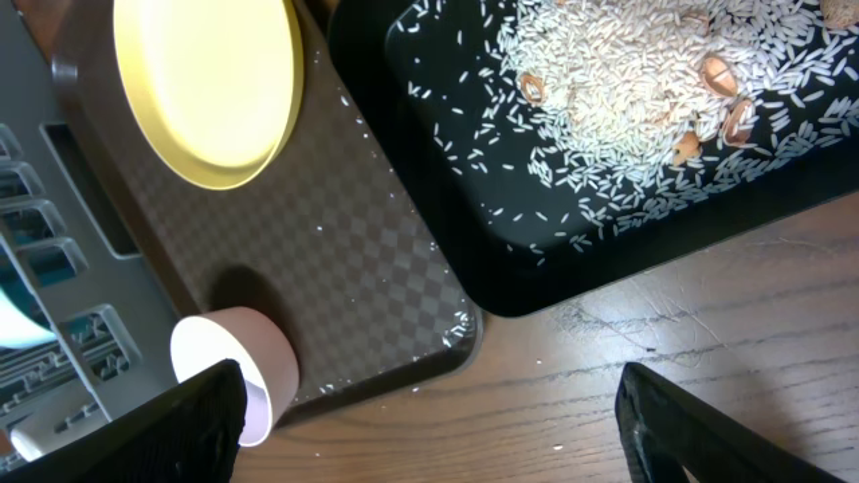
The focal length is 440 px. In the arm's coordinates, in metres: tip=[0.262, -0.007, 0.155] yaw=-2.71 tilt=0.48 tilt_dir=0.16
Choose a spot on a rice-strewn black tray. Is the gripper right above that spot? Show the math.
Rice-strewn black tray: at (514, 287)
Going straight down, the gripper lands at: (564, 223)
Offset right in the image ≈ -0.022 m
Offset up in the image ≈ -0.037 m
Image right, in the arm's axes = (cos(yaw), sin(yaw)) = (cos(-2.71), sin(-2.71)) = (-0.908, -0.418)
Image up, in the arm's axes = (-sin(yaw), cos(yaw)) = (0.418, -0.908)
Move = offset right × image right + offset up × image up = -0.022 × (-0.908, -0.418) + (-0.037) × (0.418, -0.908) = (0.005, 0.043) m
Goal = tip + move = (0.262, -0.007) + (0.005, 0.043) = (0.267, 0.036) m
Length of the move = √(0.005² + 0.043²) = 0.043 m
Lined up (within 0.02 m)? 0.043 ≥ 0.02, so no
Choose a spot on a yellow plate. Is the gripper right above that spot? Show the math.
Yellow plate: at (210, 55)
Going straight down, the gripper lands at: (564, 223)
Offset right in the image ≈ -0.261 m
Offset up in the image ≈ 0.095 m
Image right, in the arm's axes = (cos(yaw), sin(yaw)) = (cos(-2.71), sin(-2.71)) = (-0.908, -0.418)
Image up, in the arm's axes = (-sin(yaw), cos(yaw)) = (0.418, -0.908)
Move = offset right × image right + offset up × image up = -0.261 × (-0.908, -0.418) + 0.095 × (0.418, -0.908) = (0.277, 0.023) m
Goal = tip + move = (0.262, -0.007) + (0.277, 0.023) = (0.539, 0.016) m
Length of the move = √(0.277² + 0.023²) = 0.278 m
Lined up (within 0.02 m)? 0.278 ≥ 0.02, so no
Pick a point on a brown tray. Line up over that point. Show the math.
Brown tray: at (305, 246)
Going straight down, the gripper lands at: (564, 223)
Offset right in the image ≈ -0.187 m
Offset up in the image ≈ -0.042 m
Image right, in the arm's axes = (cos(yaw), sin(yaw)) = (cos(-2.71), sin(-2.71)) = (-0.908, -0.418)
Image up, in the arm's axes = (-sin(yaw), cos(yaw)) = (0.418, -0.908)
Move = offset right × image right + offset up × image up = -0.187 × (-0.908, -0.418) + (-0.042) × (0.418, -0.908) = (0.152, 0.116) m
Goal = tip + move = (0.262, -0.007) + (0.152, 0.116) = (0.414, 0.109) m
Length of the move = √(0.152² + 0.116²) = 0.191 m
Lined up already (within 0.02 m)? 0.191 ≥ 0.02, so no
